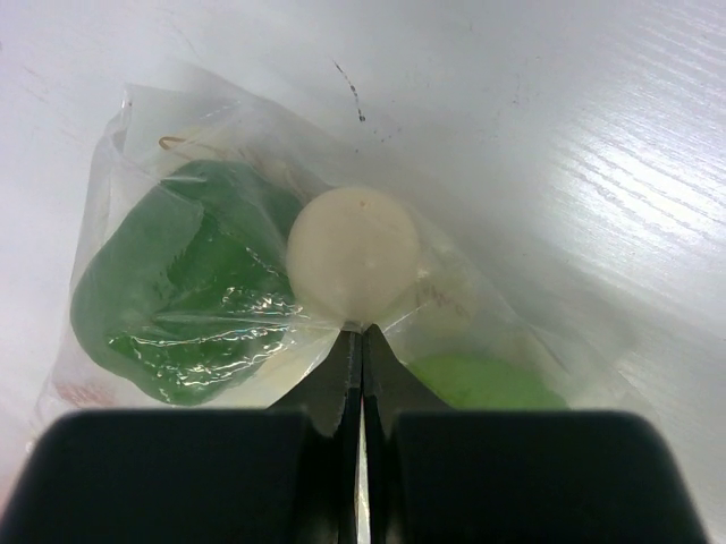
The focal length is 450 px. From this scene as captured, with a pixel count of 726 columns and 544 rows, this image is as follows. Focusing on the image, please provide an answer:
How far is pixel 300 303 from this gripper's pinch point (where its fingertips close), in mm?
29

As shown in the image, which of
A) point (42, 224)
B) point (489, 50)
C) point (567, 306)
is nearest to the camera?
point (489, 50)

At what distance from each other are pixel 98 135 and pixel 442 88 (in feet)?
0.549

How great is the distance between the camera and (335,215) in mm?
162

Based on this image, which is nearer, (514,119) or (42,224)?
(514,119)

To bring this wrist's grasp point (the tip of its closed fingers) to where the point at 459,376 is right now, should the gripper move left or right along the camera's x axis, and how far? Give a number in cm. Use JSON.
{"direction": "right", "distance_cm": 3.6}

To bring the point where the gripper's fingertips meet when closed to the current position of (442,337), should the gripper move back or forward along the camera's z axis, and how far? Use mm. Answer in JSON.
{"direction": "forward", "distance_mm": 22}

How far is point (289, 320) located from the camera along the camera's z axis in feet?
0.544

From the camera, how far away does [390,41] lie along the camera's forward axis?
15.6 centimetres

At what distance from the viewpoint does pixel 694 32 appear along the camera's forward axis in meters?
0.129

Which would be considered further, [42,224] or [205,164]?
[42,224]

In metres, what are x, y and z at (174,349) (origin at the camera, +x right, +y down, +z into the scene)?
(-0.071, 0.027, 0.161)

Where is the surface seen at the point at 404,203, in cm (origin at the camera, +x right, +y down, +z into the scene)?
(1.4, -2.9, 17.5)

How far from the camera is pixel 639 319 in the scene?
161mm

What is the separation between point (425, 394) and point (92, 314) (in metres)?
0.136

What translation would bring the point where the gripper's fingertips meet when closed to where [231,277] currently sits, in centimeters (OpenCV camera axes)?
(-4.7, -1.9, 1.2)

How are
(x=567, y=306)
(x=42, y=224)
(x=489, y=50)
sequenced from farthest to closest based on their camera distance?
(x=42, y=224)
(x=567, y=306)
(x=489, y=50)

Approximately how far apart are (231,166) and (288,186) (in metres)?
0.023

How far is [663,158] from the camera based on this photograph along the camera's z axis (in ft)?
0.465

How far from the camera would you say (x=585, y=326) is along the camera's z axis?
16.9cm

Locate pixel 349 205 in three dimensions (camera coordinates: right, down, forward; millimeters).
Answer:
(-6, -26, 162)

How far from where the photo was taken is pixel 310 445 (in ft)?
0.134

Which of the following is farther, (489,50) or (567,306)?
(567,306)

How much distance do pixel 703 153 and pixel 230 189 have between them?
0.522ft

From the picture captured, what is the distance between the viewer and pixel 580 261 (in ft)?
0.528

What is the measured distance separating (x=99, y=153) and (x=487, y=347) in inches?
7.91

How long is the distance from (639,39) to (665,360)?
11.2cm
